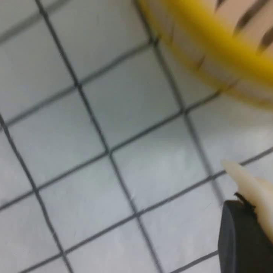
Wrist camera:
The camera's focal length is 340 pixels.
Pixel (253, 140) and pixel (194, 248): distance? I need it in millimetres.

72

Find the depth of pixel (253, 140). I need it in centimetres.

19.0

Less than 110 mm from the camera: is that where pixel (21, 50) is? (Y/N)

N

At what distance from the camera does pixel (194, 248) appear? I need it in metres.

0.200

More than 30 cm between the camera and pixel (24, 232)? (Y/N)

N

